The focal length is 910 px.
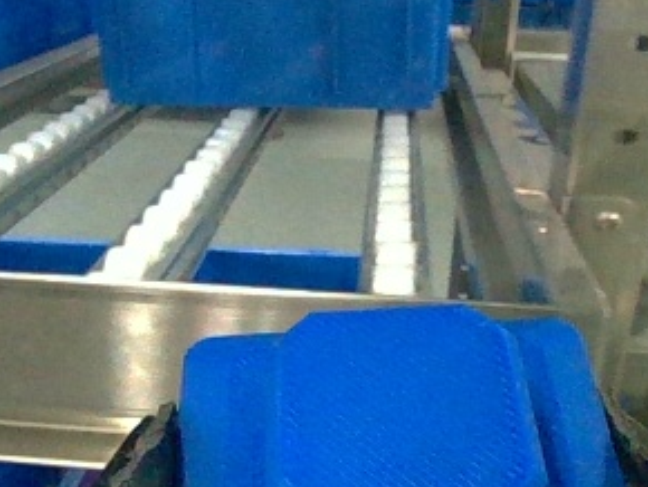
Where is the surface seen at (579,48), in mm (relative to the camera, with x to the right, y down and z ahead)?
(131, -101, 466)

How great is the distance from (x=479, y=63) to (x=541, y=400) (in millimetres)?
943

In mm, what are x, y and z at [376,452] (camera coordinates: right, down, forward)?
(4, 16, 71)

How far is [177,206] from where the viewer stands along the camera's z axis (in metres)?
0.589

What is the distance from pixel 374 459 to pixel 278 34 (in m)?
0.784

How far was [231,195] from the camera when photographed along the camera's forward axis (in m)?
0.685

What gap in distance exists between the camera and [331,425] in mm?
74

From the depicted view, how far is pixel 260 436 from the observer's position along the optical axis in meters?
0.082

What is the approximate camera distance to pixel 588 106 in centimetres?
46.8

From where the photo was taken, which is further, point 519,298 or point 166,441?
point 519,298

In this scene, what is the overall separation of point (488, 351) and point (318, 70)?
0.773 m

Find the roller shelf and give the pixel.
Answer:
(170, 175)

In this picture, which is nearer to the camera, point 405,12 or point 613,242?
point 613,242

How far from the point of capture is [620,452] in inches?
3.24

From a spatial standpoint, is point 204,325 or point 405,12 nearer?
point 204,325

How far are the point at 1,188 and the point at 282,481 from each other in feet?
2.032

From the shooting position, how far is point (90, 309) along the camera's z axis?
1.328 feet

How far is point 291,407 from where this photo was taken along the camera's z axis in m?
0.076
